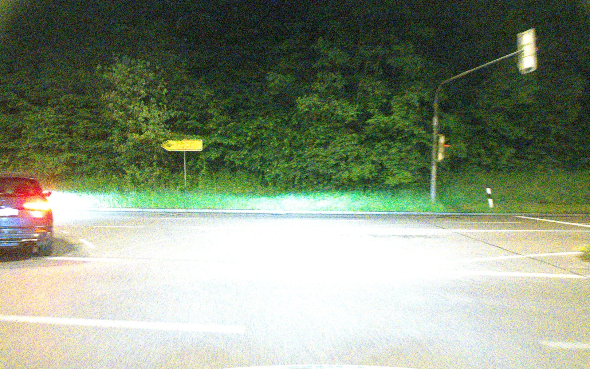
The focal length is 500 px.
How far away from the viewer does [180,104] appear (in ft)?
80.8

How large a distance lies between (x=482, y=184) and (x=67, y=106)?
21.8m

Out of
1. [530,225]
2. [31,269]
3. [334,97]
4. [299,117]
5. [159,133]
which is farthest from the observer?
[299,117]

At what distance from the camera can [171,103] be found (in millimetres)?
24934

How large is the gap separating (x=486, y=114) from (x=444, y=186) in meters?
4.17

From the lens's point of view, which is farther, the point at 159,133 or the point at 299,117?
the point at 299,117

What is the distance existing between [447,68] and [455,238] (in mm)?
15210

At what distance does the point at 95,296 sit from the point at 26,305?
2.61ft

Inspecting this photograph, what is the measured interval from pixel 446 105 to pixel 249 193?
12585 millimetres

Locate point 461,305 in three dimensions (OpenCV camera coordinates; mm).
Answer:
(2049, 1492, 6278)

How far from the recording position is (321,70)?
76.1 ft

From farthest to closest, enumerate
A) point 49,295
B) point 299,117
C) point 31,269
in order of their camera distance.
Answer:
point 299,117 > point 31,269 > point 49,295

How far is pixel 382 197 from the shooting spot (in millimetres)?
23211

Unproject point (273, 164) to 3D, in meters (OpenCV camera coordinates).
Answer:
(-1.40, -0.85, 25.71)

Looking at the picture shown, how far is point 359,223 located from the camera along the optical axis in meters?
17.4

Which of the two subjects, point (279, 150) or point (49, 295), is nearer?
point (49, 295)

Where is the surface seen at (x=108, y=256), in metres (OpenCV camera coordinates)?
(-3.83, 1.43, 9.92)

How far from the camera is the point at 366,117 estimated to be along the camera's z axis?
82.7 ft

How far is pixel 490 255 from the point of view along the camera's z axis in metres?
10.4

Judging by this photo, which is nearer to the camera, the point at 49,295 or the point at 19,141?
the point at 49,295

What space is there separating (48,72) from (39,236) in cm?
2070

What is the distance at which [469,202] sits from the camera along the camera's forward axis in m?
24.8

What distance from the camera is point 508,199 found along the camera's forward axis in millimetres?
24994
